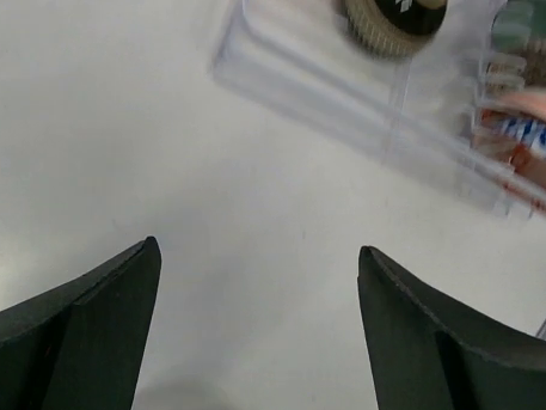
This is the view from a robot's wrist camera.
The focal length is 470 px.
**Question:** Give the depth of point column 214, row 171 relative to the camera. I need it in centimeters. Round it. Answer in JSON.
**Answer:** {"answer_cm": 40}

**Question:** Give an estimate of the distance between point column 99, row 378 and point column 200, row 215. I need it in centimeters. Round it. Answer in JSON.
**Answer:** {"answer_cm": 29}

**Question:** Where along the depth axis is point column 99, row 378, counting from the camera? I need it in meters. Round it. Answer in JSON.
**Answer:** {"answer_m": 0.10}

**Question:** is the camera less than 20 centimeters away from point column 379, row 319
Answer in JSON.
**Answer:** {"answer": true}

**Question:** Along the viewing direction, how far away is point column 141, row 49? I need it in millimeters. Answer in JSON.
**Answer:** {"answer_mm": 384}

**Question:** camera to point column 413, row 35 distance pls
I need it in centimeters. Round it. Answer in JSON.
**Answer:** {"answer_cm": 44}

